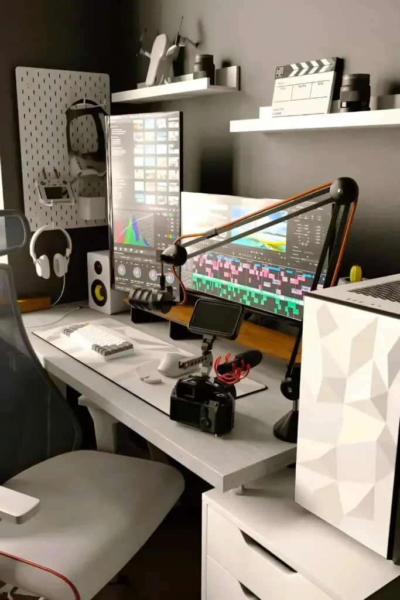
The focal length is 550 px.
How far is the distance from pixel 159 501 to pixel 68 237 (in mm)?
1338

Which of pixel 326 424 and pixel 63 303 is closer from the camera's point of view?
pixel 326 424

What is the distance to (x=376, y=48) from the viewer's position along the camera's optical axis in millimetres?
1504

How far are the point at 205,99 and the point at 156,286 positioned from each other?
742mm

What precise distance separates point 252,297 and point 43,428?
2.47 feet

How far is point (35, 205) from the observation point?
2338 millimetres

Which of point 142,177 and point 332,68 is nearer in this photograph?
point 332,68

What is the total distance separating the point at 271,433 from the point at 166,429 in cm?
25

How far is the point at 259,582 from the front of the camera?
111 cm

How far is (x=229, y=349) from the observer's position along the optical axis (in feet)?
5.96

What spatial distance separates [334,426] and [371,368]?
0.48ft

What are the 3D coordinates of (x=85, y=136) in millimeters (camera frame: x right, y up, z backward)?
(-505, 724, -2422)

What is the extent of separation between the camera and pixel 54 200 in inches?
91.6

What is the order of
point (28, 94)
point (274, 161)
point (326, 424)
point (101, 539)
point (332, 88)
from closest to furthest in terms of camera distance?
point (326, 424) < point (101, 539) < point (332, 88) < point (274, 161) < point (28, 94)

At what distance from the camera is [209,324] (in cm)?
133

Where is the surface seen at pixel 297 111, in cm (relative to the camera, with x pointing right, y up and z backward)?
(28, 54, -158)

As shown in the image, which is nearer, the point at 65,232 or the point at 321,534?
the point at 321,534

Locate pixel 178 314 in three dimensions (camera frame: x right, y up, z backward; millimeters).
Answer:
(-77, -53, -1936)

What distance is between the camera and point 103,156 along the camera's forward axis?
2.44 m

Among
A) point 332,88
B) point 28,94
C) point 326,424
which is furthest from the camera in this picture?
point 28,94

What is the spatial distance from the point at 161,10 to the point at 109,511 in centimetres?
189

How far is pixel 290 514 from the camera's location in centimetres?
114

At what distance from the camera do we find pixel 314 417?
106 centimetres
